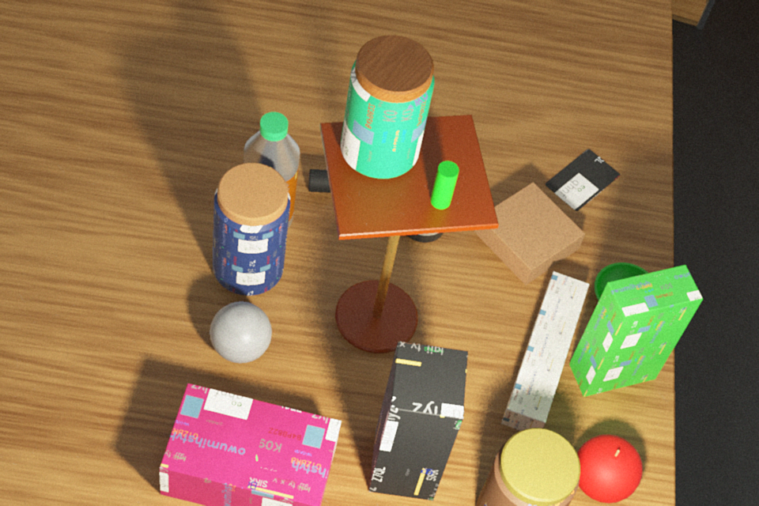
Say the depth of the jar at (533, 471). In m, please. 1.35 m, roughly.
Quick one: depth of the spot at pixel (331, 432), in m? Approximately 1.42 m.
please estimate depth for the box at (545, 353)
In m, please. The box at (545, 353) sits about 1.54 m away.
Now determine: the cylinder at (444, 184) or the spot at pixel (680, 358), which is farther from the camera? The spot at pixel (680, 358) is the farther one.
Tell me how far into the scene the spot at pixel (538, 360) sits, measured from the camera. In m, please. Close to 1.53 m.
Camera distance of the spot at pixel (375, 309), in m? About 1.56 m from the camera.
